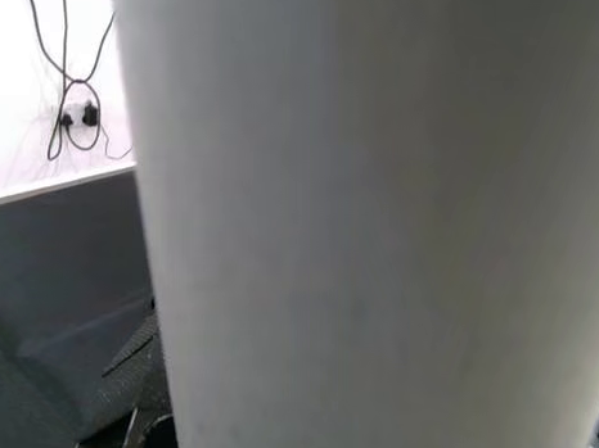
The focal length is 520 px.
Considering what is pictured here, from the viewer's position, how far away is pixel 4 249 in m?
0.336

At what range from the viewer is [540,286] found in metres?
0.047

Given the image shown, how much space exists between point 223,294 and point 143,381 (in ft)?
0.087

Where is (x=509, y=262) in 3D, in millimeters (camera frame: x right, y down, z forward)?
(18, 3, 46)

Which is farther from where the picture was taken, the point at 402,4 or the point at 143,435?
the point at 143,435

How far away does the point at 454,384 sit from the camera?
0.170 feet

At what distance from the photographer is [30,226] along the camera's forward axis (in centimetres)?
36.2

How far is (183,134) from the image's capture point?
46 millimetres

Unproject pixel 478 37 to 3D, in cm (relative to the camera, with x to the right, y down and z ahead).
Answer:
(1.4, -1.4, 3.9)

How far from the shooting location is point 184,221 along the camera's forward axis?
0.164ft

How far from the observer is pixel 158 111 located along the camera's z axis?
0.047 m

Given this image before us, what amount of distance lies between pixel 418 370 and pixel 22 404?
0.250m

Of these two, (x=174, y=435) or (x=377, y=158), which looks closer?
(x=377, y=158)

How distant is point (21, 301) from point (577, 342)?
315 millimetres

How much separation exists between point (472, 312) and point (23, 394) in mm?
261

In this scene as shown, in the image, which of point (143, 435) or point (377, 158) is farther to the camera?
point (143, 435)

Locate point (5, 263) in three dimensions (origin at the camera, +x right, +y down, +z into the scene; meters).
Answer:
(-0.188, 0.025, 0.325)

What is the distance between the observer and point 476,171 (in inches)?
1.68

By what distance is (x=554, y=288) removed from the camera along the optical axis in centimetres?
4.8

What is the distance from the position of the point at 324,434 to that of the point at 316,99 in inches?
1.38
